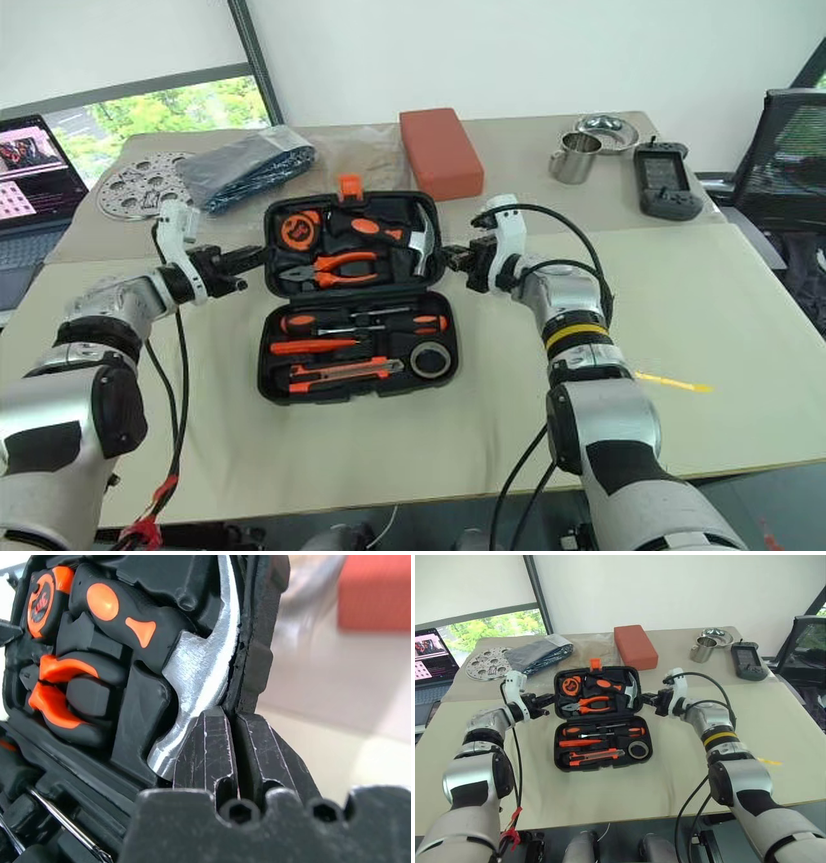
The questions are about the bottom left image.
### What depth does the camera see the hammer at pixel <192, 661> at (centimeters)?
It's about 11.3 centimeters away.

### Give the depth of point <193, 697> relative to the camera. Use centimeters.
Point <193, 697> sits about 11.0 centimeters away.

### depth of point <24, 794>
Use centimeters.
That's 16.2 centimeters.

### What's the z-distance of point <299, 772> from the camera (centimeters)?
Estimated at 6.6 centimeters.

